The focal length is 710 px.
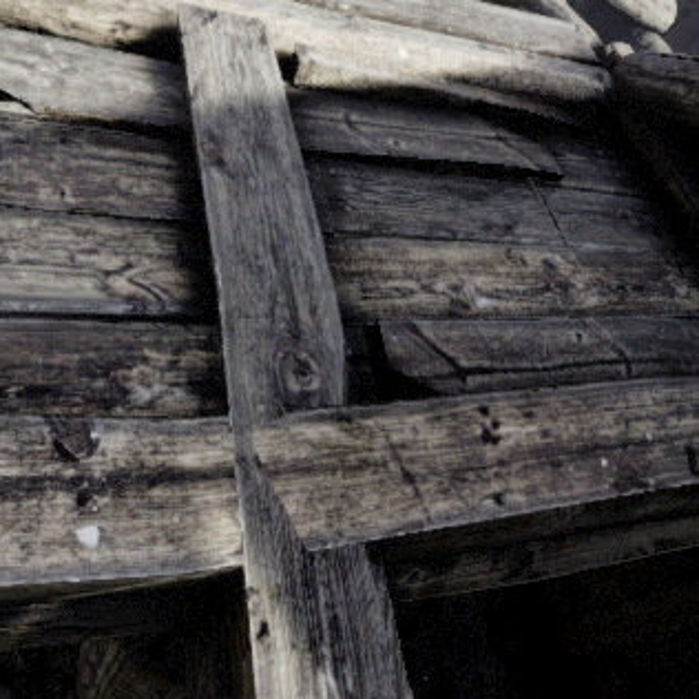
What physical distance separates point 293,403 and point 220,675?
73cm

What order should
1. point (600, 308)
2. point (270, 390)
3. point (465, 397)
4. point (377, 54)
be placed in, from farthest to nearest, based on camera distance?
point (377, 54) → point (600, 308) → point (465, 397) → point (270, 390)

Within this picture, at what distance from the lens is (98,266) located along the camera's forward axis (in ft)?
7.40

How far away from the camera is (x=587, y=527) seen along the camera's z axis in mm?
2567

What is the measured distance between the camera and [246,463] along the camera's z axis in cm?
193

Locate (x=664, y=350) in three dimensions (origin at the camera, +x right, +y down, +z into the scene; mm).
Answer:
(1294, -8, 2883)

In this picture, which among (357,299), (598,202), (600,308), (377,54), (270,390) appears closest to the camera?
(270,390)

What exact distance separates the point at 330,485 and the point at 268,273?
2.31 feet

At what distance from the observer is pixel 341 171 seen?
290 centimetres

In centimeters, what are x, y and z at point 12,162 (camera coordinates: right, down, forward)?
(-111, -63, 231)

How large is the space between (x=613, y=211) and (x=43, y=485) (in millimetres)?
2850

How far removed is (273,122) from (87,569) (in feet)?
5.46

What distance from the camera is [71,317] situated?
213 centimetres

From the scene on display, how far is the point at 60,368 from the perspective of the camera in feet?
6.49

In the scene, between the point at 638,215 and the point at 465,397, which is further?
the point at 638,215

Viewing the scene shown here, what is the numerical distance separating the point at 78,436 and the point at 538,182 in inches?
95.3

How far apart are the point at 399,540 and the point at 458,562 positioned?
52cm

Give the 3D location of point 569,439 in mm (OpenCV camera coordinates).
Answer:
(714, 273, 2333)

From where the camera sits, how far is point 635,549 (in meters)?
2.84

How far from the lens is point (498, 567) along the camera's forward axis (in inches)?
101

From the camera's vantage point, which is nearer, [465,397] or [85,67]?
[465,397]

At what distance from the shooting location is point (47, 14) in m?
2.67

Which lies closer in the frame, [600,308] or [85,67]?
[85,67]
